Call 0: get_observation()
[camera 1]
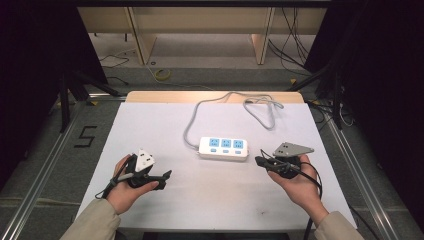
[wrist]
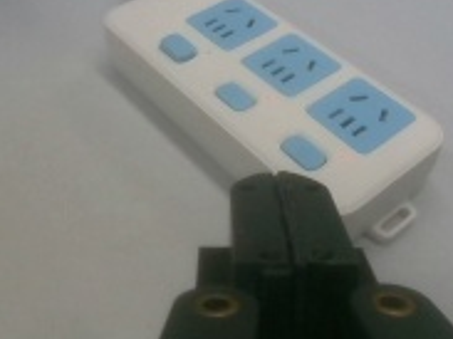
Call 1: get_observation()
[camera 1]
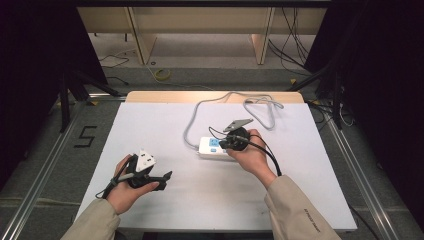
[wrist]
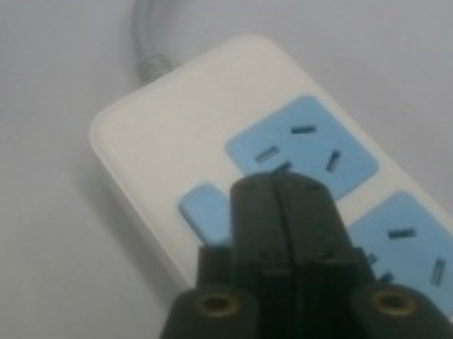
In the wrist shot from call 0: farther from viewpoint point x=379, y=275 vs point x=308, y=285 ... Point x=379, y=275.
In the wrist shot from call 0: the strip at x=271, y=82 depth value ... 9.3 inches.
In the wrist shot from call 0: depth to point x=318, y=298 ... 3.2 inches.
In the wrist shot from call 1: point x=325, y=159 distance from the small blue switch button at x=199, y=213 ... 1.6 inches.
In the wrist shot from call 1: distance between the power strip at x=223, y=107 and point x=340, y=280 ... 3.6 inches.
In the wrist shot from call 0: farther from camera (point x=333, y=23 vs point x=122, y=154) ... Point x=333, y=23.
